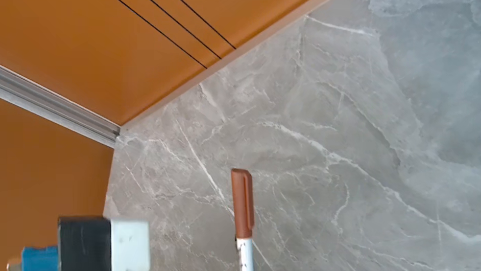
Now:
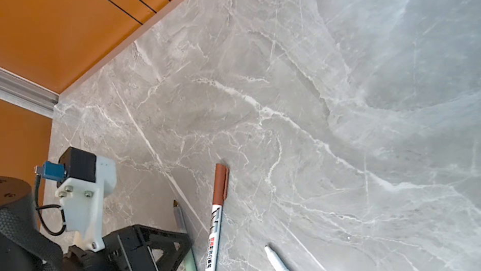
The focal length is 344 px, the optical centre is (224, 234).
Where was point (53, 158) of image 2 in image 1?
[113, 186]
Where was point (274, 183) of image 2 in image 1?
[341, 225]
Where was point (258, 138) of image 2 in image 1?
[325, 182]
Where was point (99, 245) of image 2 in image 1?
moved
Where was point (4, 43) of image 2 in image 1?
[79, 80]
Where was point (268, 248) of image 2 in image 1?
out of view
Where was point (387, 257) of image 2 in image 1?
out of view
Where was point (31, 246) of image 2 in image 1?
moved
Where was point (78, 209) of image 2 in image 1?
moved
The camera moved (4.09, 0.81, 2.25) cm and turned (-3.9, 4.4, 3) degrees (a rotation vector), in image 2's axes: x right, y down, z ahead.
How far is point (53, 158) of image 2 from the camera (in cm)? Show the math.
In image 1: (113, 186)
Lens distortion: small, but non-square pixels can throw off triangulation
Depth by eye ≈ 69.1 cm
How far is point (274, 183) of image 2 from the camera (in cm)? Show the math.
In image 1: (341, 225)
Lens distortion: small
Corrected for the turn = (341, 225) rotated by (3.9, -4.4, -3) degrees = (311, 197)
Shift in x = 311 - 274 = 37 px
Pixels from centre = 311 - 224 = 87 px
Depth = (focal length * move right - pixels from centre * move ahead) / shift = (344 * 4.09 - 87 * 2.25) / 37 = (1406.96 - 195.75) / 37 = 1211.21 / 37 = 32.7 cm
